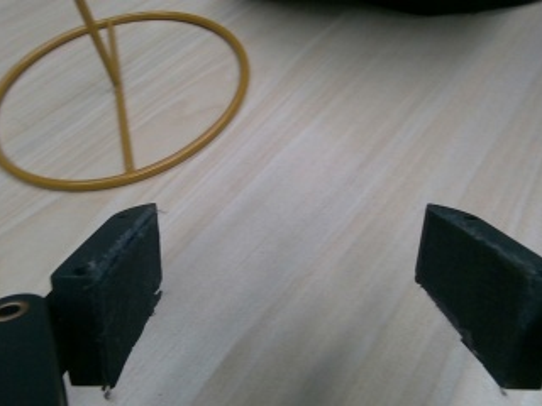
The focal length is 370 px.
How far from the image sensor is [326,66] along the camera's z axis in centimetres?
22.2

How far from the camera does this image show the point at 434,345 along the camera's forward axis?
5.22 inches

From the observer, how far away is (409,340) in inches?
5.27

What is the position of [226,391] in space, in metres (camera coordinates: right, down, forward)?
(-0.016, 0.066, 0.127)

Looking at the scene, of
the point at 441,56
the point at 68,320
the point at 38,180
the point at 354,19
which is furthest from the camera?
the point at 354,19

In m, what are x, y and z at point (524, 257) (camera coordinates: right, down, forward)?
(0.047, 0.010, 0.070)

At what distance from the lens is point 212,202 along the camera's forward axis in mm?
171

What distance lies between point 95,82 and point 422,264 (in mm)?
215

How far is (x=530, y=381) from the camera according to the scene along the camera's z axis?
0.070m

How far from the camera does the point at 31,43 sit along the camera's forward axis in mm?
255

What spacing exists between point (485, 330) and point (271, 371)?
0.077 metres

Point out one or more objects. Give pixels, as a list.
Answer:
- round base ring [114,97]

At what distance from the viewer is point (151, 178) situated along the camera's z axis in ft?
0.593

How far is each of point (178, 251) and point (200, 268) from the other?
0.013 m

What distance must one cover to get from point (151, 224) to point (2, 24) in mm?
292

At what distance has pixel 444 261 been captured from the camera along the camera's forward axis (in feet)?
0.292

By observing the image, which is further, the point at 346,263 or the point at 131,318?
the point at 346,263

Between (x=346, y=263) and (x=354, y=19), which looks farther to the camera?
(x=354, y=19)
